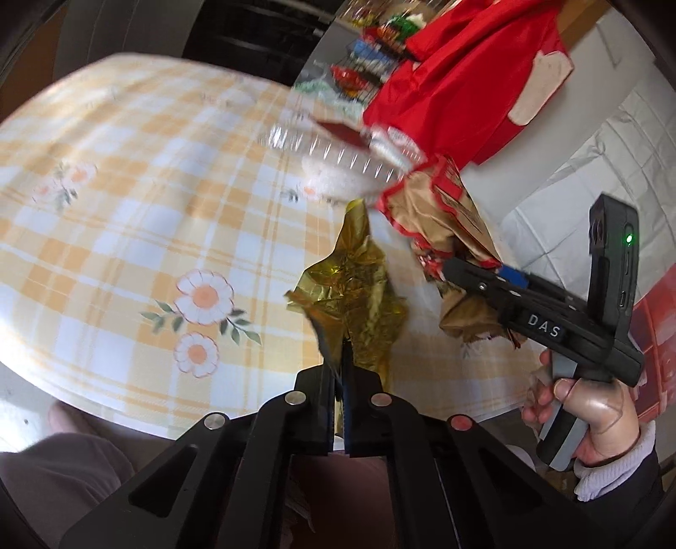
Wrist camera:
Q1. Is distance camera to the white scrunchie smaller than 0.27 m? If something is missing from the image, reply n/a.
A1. n/a

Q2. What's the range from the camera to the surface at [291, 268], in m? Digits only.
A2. 0.201

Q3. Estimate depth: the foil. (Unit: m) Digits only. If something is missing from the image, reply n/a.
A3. 0.137

